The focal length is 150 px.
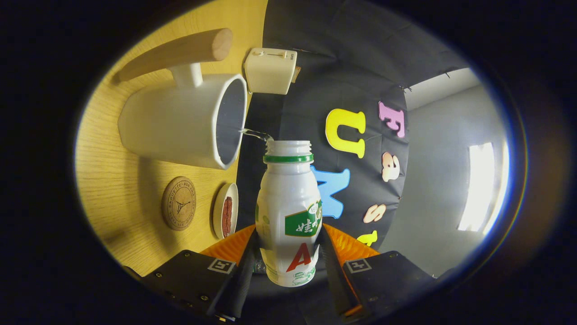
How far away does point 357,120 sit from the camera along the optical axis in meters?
0.980

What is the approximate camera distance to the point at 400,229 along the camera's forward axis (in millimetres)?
1352

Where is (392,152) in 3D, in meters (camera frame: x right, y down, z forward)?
(0.873, -0.159, 1.063)

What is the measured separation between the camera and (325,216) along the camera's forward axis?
934 mm

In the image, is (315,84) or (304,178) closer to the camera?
(304,178)

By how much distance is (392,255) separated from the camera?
63 mm

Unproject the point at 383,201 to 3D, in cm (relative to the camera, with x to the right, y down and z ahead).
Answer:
(77.3, 31.7, 104.8)

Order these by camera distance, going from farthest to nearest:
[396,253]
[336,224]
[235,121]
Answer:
[336,224] → [235,121] → [396,253]

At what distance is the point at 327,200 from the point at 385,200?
0.579 metres

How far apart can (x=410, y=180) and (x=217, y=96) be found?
2.029 meters

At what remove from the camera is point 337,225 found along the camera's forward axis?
96.3 cm

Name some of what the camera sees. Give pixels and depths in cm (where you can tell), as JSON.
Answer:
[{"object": "bottle", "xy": [288, 212], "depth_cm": 9.8}, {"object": "thin stream", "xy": [254, 133]}, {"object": "bench", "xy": [112, 180]}, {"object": "cup", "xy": [180, 122]}]

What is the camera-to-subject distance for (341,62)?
93.4cm

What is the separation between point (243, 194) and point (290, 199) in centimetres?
79.5

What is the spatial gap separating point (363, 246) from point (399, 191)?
1.389m

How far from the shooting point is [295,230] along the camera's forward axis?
3.94 inches

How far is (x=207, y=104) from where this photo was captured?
0.073m

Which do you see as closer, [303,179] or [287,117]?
[303,179]
